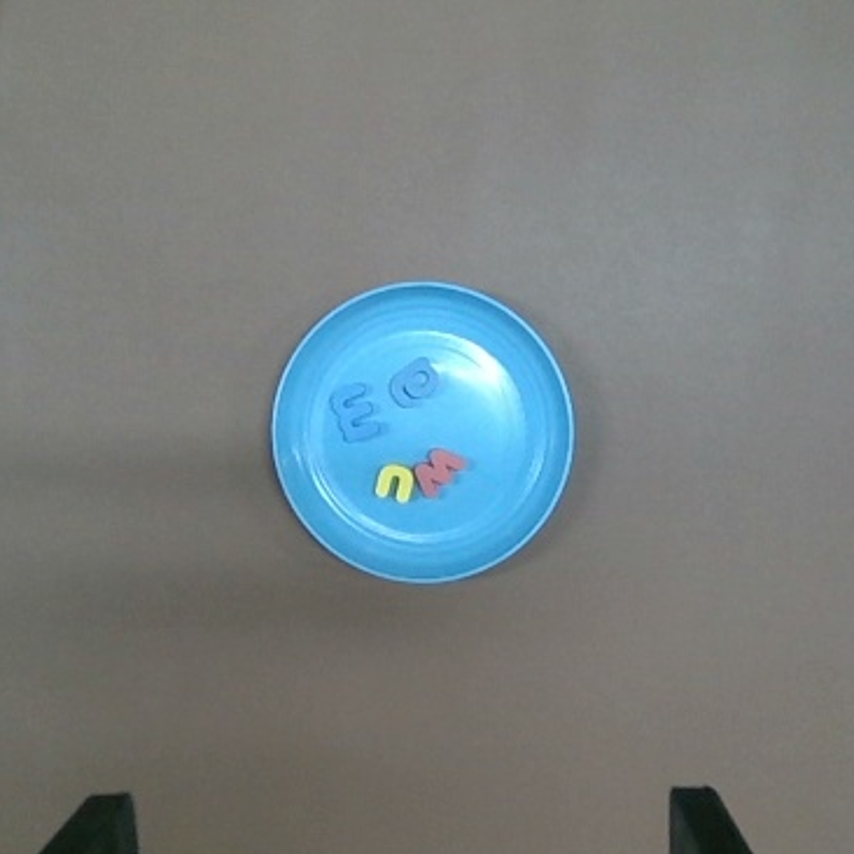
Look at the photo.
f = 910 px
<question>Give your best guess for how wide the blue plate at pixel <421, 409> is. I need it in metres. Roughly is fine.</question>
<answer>0.20 m.</answer>
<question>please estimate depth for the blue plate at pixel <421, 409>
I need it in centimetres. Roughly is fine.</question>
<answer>60 cm.</answer>
